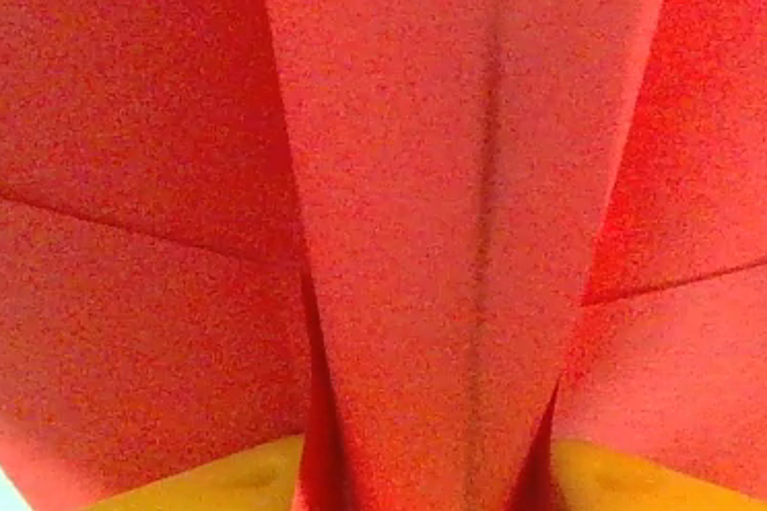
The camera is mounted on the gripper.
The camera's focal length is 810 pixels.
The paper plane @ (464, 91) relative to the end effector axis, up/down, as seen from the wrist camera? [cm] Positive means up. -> 5.1
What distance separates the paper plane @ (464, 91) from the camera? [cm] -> 6.2
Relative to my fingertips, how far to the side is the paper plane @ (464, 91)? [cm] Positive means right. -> 0.2
